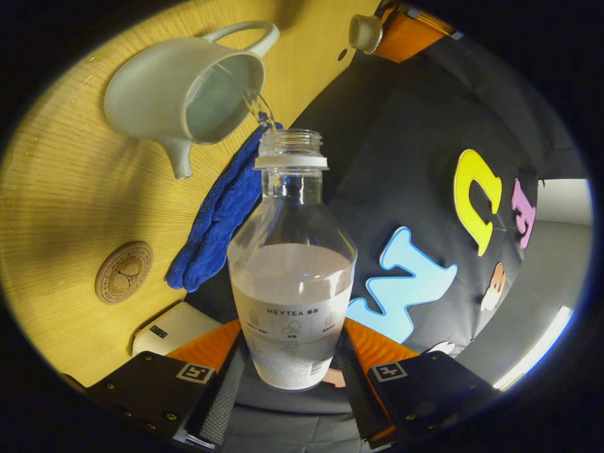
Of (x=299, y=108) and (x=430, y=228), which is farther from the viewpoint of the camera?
(x=430, y=228)

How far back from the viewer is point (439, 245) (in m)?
0.473

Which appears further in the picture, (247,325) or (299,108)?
(299,108)

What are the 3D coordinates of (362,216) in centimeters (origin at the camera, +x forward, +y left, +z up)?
(46.1, -14.5, 2.8)

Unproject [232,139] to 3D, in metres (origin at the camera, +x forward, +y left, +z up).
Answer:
(0.260, 0.102, 0.149)

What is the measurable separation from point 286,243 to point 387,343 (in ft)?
0.281

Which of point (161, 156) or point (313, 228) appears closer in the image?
point (313, 228)

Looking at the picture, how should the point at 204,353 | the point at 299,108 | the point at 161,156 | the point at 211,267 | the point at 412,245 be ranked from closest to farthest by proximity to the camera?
the point at 204,353 < the point at 161,156 < the point at 211,267 < the point at 299,108 < the point at 412,245

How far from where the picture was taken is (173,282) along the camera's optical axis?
28.0 cm

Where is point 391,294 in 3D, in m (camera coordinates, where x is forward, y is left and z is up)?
(0.478, -0.246, -0.206)

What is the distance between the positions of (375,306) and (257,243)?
51.7 cm

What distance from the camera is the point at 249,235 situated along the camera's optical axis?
81 millimetres

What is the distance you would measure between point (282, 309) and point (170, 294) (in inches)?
17.04

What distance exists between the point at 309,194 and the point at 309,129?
461 mm

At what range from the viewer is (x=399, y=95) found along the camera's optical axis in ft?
1.314

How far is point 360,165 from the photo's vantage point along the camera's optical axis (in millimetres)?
458

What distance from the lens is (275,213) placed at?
81 mm

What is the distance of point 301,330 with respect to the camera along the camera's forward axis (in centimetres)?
7.2

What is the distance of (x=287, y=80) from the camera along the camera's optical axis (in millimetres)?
258

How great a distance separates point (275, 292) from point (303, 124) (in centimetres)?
50.6

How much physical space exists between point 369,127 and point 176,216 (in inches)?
20.19

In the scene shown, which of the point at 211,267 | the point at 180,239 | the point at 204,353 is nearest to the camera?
the point at 204,353

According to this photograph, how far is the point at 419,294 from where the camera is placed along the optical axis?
48.5 cm
